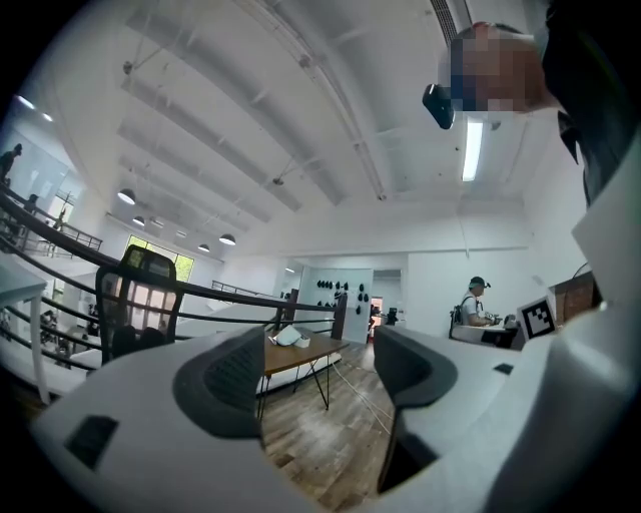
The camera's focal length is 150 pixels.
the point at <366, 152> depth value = 7.1 ft
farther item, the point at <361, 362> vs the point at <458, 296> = the point at <361, 362>
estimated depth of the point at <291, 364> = 2.4 ft
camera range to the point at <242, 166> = 10.2 ft
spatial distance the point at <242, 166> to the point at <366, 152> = 9.3 ft
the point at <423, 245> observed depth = 8.0 ft
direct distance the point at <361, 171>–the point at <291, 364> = 10.8 ft
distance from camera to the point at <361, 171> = 9.4 ft
